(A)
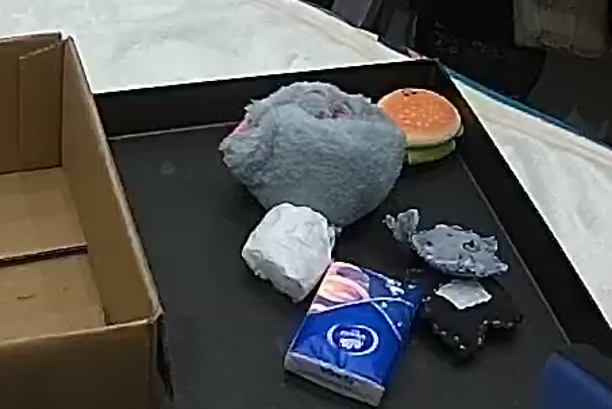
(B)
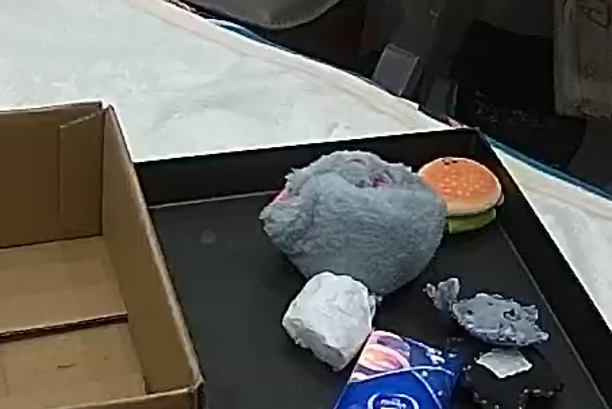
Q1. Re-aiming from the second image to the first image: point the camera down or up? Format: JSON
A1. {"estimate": "down"}

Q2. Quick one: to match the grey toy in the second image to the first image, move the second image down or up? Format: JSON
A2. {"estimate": "up"}

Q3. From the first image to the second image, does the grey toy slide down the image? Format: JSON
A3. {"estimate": "yes"}

